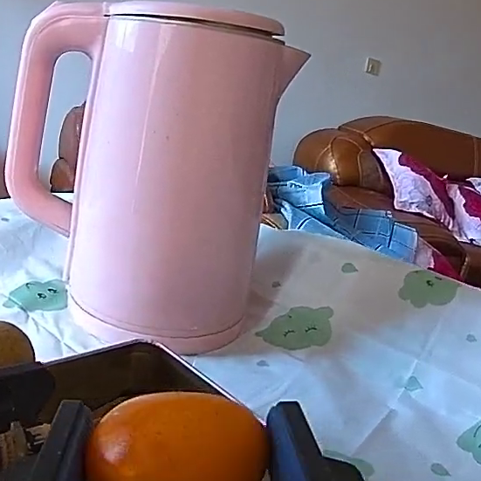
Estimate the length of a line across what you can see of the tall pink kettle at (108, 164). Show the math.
True span ~ 18.3 cm
Endpoints: (8, 147), (263, 192)
Apparent span = sqrt((263 - 8)**2 + (192 - 147)**2) = 259 px
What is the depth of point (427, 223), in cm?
205.3
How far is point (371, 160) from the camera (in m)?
2.384
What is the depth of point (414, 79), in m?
2.722
